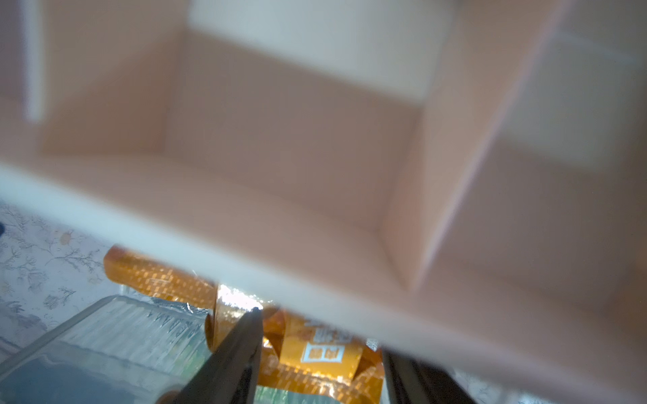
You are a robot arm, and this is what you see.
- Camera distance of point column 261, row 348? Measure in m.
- Roughly 0.096 metres.
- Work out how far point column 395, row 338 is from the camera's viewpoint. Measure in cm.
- Roughly 6.4 centimetres.
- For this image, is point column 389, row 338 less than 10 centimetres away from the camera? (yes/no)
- Yes.
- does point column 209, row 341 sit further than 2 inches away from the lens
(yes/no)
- Yes.
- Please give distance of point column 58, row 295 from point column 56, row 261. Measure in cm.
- Roughly 4.9 centimetres.
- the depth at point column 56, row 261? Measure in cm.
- Roughly 32.0 centimetres.
